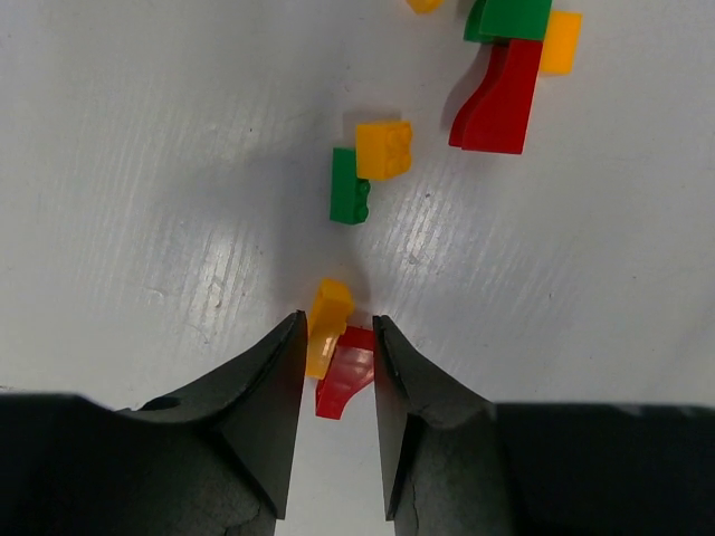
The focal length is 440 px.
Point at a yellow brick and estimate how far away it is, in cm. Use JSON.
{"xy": [564, 25], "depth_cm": 12.2}
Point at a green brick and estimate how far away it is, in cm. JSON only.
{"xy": [473, 34], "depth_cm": 12.8}
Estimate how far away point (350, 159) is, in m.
0.137
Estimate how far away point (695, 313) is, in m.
0.177
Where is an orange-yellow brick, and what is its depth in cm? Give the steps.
Location: (333, 306)
Edges: (307, 375), (342, 283)
Apparent size = √((342 − 307)² + (375 − 283)²) = 98 px
Real size ≈ 3.5 cm
Depth = focal length × real size ÷ apparent size = 440 × 3.5 ÷ 98 = 15.7 cm
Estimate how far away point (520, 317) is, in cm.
17.1
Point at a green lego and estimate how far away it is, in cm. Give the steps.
Location: (349, 192)
Edges: (349, 224), (352, 150)
Apparent size = √((352 − 349)² + (224 − 150)²) = 74 px
Real size ≈ 2.3 cm
Depth = focal length × real size ÷ apparent size = 440 × 2.3 ÷ 74 = 13.7 cm
